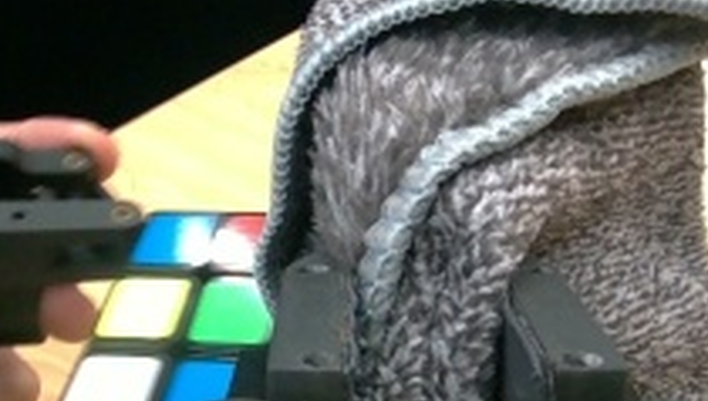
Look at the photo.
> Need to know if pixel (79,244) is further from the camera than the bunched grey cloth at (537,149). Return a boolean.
True
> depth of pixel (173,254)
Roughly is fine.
15 cm.
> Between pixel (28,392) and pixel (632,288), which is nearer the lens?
Pixel (632,288).
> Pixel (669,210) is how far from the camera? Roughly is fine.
10 cm.
